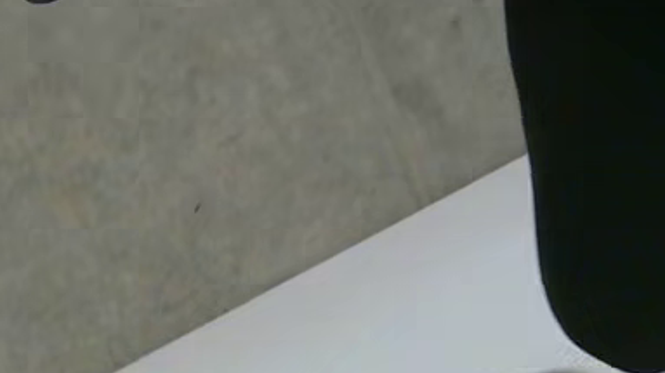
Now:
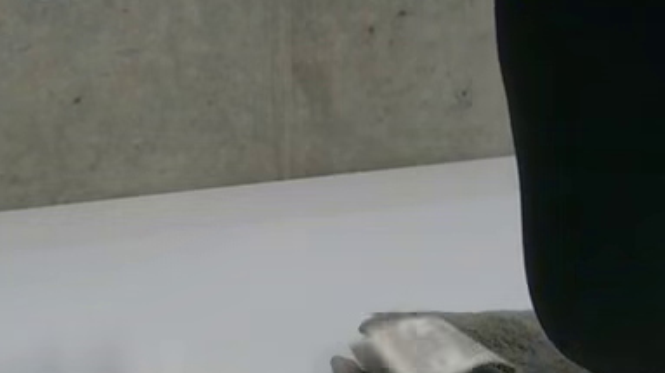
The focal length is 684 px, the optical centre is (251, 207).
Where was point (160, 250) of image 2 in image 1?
[365, 332]
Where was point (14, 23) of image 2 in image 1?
[114, 156]
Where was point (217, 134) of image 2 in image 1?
[345, 187]
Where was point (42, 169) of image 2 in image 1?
[188, 288]
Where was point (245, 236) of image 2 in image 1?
[442, 284]
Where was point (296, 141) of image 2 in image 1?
[423, 164]
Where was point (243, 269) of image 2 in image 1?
[476, 323]
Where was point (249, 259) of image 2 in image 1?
[471, 309]
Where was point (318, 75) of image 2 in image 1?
[421, 90]
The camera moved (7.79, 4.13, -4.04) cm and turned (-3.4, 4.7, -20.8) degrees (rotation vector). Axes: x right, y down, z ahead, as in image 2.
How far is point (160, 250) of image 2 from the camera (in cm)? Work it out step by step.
Match in image 1: (365, 332)
Lens distortion: small
With the camera's turn undone = (365, 332) rotated by (3.4, -4.7, 20.8) degrees = (265, 312)
Shift in x = 265 − 160 = 105 px
Pixels from centre = 265 − 251 = 14 px
Depth = (focal length × move right − pixels from centre × move ahead) ÷ shift = (684 × 7.79 − 14 × (-4.04)) ÷ 105 = (5328.36 − (-56.56)) ÷ 105 = 5384.92 ÷ 105 = 51.3 cm
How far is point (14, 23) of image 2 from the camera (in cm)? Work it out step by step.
Match in image 1: (114, 156)
Lens distortion: small
With the camera's turn undone = (114, 156) rotated by (3.4, -4.7, 20.8) degrees = (90, 58)
Shift in x = 90 − 14 = 76 px
Pixels from centre = 90 − 251 = -161 px
Depth = (focal length × move right − pixels from centre × move ahead) ÷ shift = (684 × 7.79 − (-161) × (-4.04)) ÷ 76 = (5328.36 − 650.44) ÷ 76 = 4677.92 ÷ 76 = 61.6 cm
